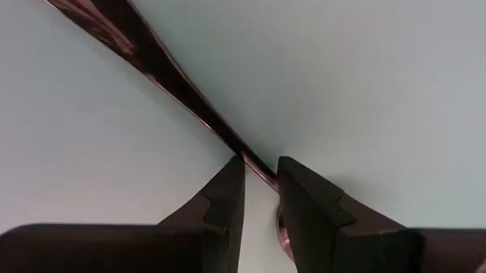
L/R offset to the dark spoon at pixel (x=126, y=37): 3.8 cm left
